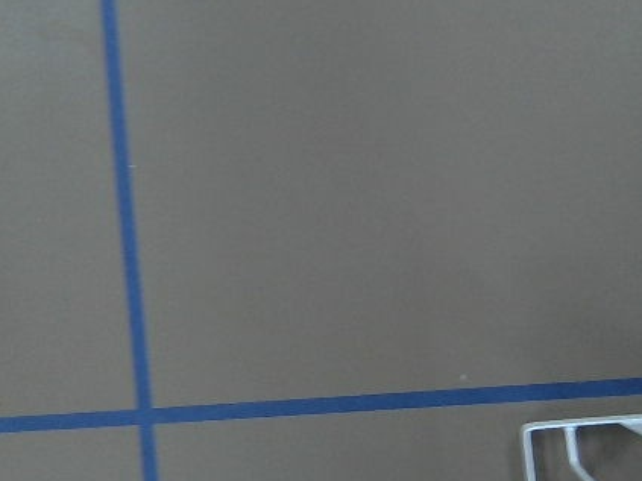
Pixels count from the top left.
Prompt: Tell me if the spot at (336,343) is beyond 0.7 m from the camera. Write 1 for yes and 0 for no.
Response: 0

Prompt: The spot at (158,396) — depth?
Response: It's 0.447 m away.

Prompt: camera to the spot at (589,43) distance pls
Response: Looks like 0.432 m.

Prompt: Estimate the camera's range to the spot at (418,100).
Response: 0.441 m.

